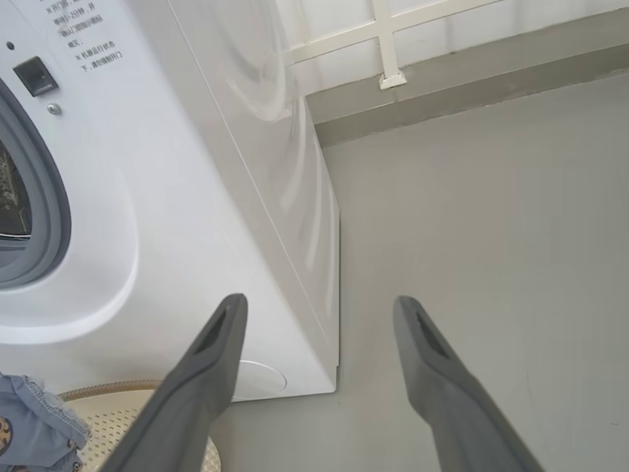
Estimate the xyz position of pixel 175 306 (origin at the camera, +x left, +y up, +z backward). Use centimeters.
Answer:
(12.4, -6.3, -33.2)

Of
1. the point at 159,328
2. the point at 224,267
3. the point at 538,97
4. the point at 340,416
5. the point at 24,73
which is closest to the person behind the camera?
the point at 24,73

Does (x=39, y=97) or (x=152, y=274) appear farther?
(x=152, y=274)

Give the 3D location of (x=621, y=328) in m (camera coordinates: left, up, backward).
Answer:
(-0.330, -0.099, -0.392)

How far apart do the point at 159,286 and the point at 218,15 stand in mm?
219

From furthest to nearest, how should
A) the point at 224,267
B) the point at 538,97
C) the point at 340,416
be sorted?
the point at 538,97 → the point at 340,416 → the point at 224,267

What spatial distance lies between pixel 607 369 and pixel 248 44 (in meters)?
0.472

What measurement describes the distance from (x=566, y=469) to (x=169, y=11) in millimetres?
472

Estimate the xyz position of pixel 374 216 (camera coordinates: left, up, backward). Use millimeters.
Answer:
(-105, 35, -649)

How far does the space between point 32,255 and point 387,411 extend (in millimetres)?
391

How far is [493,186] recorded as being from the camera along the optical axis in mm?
605

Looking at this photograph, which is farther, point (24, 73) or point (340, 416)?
point (340, 416)

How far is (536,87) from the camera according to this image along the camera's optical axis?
0.752 meters

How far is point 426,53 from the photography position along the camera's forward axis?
0.885 m

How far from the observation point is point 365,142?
83.7 cm

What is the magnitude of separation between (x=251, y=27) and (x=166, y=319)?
287mm

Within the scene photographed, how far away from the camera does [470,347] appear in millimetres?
435

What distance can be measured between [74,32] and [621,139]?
731 millimetres

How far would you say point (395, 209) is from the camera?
64.2 cm

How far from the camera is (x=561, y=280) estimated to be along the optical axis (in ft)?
1.494

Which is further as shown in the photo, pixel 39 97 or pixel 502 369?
pixel 502 369

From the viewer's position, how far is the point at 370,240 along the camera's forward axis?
61.2 centimetres

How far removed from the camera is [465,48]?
0.873 meters
